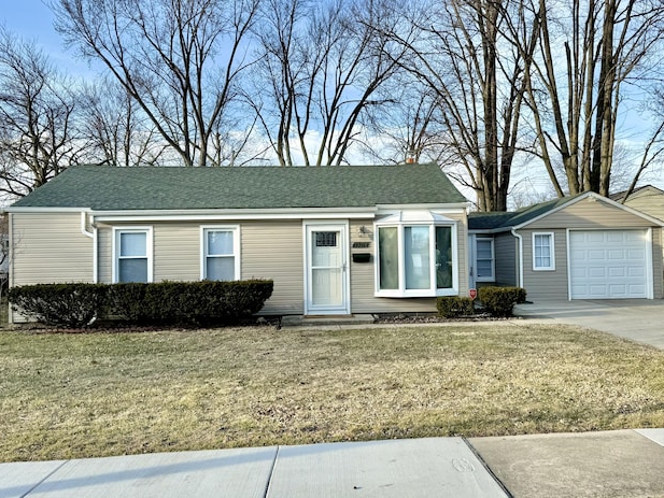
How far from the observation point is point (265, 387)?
5.64m

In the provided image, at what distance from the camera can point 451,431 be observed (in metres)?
4.13

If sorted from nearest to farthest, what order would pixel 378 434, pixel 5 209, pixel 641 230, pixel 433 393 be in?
pixel 378 434 → pixel 433 393 → pixel 5 209 → pixel 641 230

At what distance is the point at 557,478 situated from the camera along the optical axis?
3.23 metres

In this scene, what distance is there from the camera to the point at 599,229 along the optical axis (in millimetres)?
14957

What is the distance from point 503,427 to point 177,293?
26.0ft

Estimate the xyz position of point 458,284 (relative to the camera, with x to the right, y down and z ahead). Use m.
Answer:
(3.12, 0.87, 11.89)

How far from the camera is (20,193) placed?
24052 millimetres

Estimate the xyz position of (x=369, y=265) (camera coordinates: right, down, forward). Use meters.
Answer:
(0.94, 0.40, 12.02)

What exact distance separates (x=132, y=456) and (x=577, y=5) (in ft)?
74.0

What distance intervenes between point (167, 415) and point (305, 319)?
6.80m

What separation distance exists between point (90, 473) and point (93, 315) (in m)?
7.95

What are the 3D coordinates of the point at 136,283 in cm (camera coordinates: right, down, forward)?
(-429, 75, 1061)

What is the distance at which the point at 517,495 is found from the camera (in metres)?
3.03

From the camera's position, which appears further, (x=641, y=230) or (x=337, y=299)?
(x=641, y=230)

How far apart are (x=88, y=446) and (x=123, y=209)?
337 inches

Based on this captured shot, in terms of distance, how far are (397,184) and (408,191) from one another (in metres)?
0.72

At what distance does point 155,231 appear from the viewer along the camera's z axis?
38.7ft

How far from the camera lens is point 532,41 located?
20191 mm

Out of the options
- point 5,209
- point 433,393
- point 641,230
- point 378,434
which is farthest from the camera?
point 641,230

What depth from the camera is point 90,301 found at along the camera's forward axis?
409 inches

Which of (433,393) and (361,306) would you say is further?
(361,306)

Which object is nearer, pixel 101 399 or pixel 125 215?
pixel 101 399
